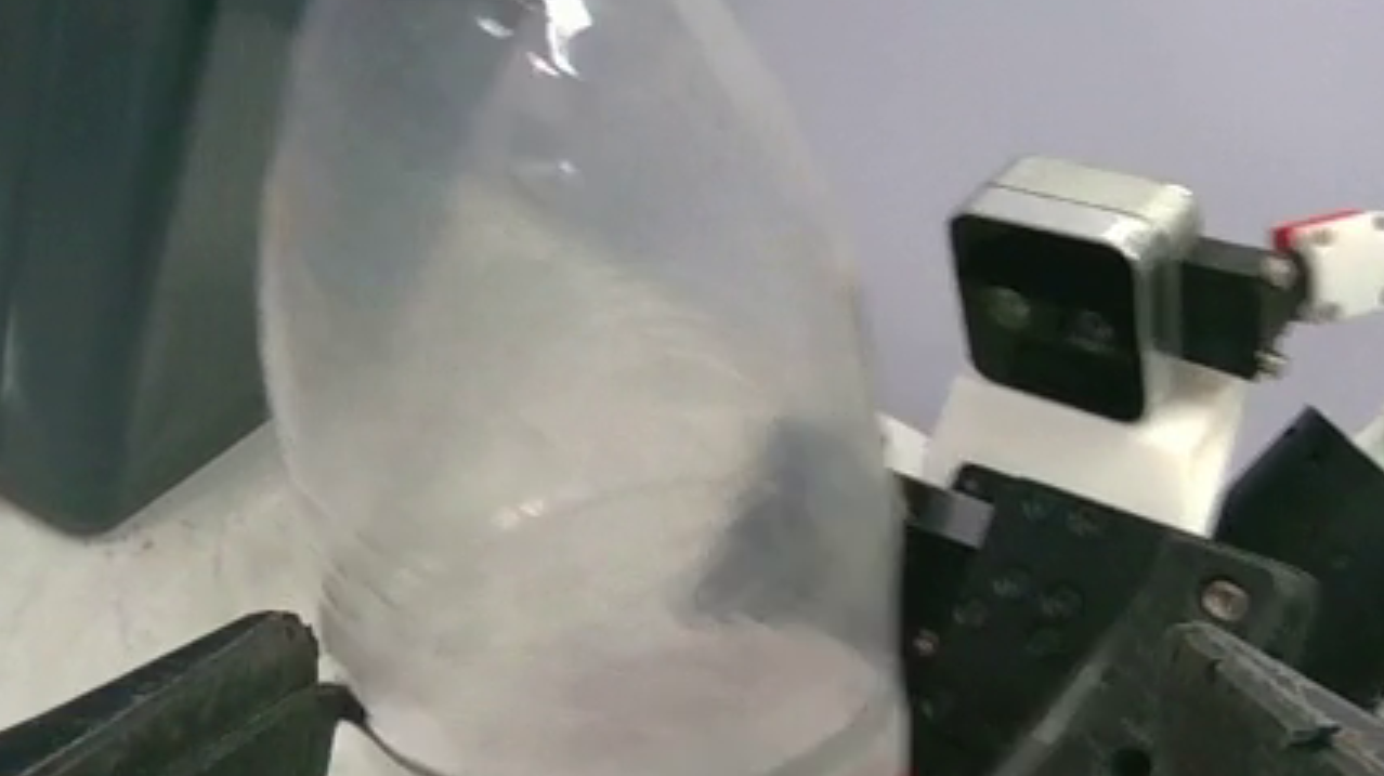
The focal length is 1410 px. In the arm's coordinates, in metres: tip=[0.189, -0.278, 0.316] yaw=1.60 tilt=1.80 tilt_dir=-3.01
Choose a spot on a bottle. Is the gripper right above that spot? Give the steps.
Bottle: pixel (508, 638)
Going straight down, the gripper lands at: (703, 695)
Offset right in the image ≈ -0.023 m
Offset up in the image ≈ -0.008 m, after correcting for the viewing angle (in raw pixels, the point is above the landing spot)
Image right, in the arm's axes = (cos(yaw), sin(yaw)) = (cos(1.60), sin(1.60)) = (-0.029, 1.000)
Image up, in the arm's axes = (-sin(yaw), cos(yaw)) = (-1.000, -0.029)
Move = offset right × image right + offset up × image up = -0.023 × (-0.029, 1.000) + (-0.008) × (-1.000, -0.029) = (0.009, -0.023) m
New position = tip + move = (0.189, -0.278) + (0.009, -0.023) = (0.198, -0.301) m
Length of the move = √(0.009² + (-0.023)²) = 0.025 m
Lined up (within 0.02 m)? 0.025 ≥ 0.02, so no
